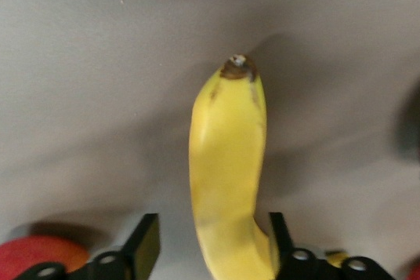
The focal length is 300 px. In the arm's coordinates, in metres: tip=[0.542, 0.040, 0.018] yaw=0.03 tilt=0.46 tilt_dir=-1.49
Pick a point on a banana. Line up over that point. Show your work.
Banana: at (227, 181)
Spot straight below the gripper: (214, 228)
Offset right in the picture ~ 0.008 m
Offset up in the picture ~ 0.039 m
Picture right, in the arm's axes = (cos(yaw), sin(yaw)) = (cos(0.03), sin(0.03)) = (1.000, 0.030)
Picture up, in the arm's axes = (-sin(yaw), cos(yaw)) = (-0.030, 1.000)
Move = offset right * picture right + offset up * picture up = 0.008 * (1.000, 0.030) + 0.039 * (-0.030, 1.000) = (0.007, 0.039) m
Target = tip + move = (0.542, 0.040) + (0.007, 0.039) = (0.549, 0.079) m
Length of the move = sqrt(0.007**2 + 0.039**2) = 0.040 m
Lined up to begin with (within 0.02 m)? 0.040 >= 0.02, so no
